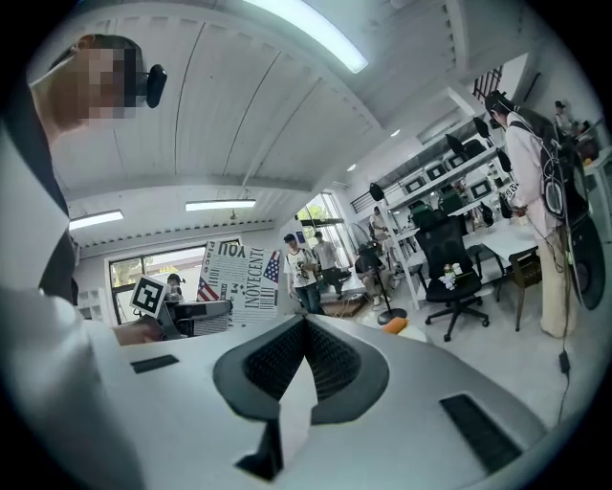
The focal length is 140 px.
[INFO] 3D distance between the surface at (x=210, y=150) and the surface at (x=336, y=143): 2.02 m
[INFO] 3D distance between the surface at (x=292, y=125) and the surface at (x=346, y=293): 3.37 m
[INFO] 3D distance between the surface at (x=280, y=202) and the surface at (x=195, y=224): 2.27 m
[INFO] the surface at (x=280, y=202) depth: 3.78 m
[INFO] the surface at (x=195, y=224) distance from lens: 3.11 m
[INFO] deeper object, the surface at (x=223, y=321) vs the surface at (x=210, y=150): the surface at (x=210, y=150)
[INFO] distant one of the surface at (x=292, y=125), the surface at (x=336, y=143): the surface at (x=336, y=143)
